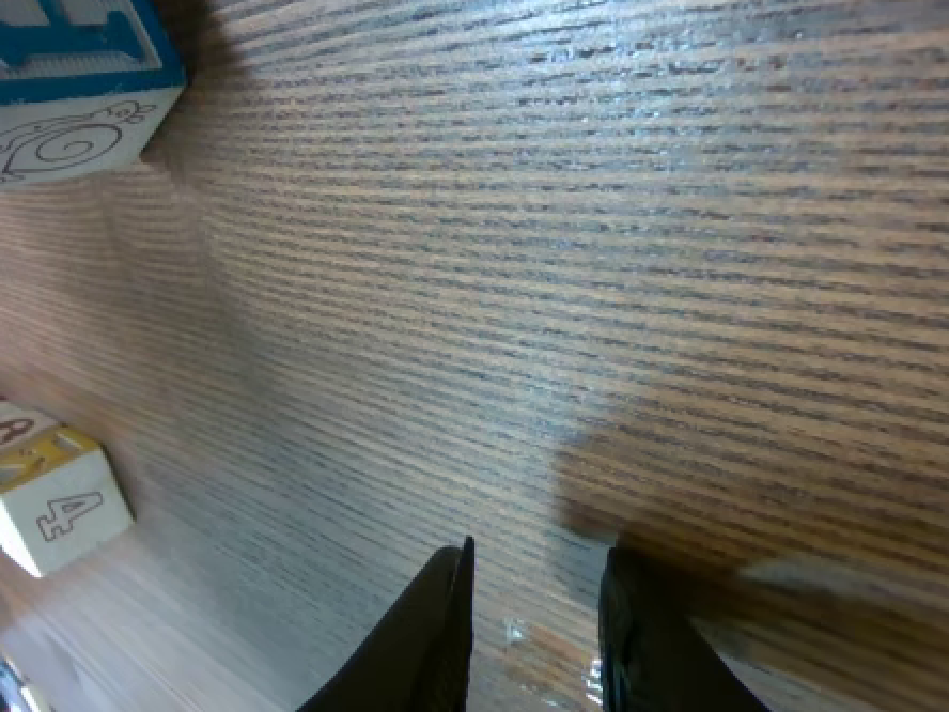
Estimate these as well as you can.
<question>Report the distance the yellow-and-red cube near (1, 475) lies ahead of the fingertips along the gripper's heading. In mm, please.</question>
<answer>I'd say 93 millimetres.</answer>
<question>The yellow-and-red cube near (1, 475): left or right of the hand?</question>
<answer>Going by the photo, left.</answer>
